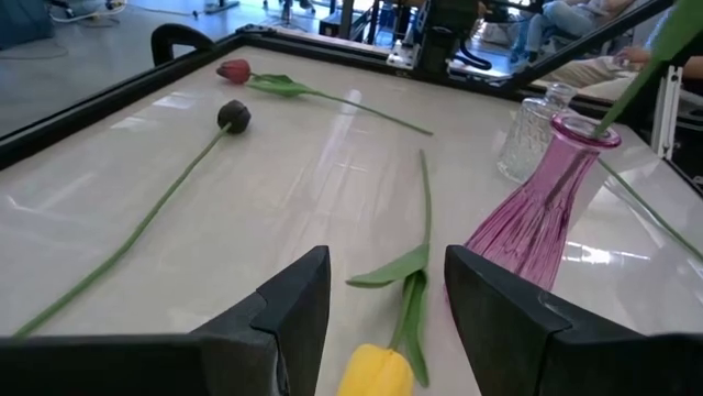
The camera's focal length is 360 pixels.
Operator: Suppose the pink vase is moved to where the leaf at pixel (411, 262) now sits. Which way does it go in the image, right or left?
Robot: left
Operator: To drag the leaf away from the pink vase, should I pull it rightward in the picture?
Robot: no
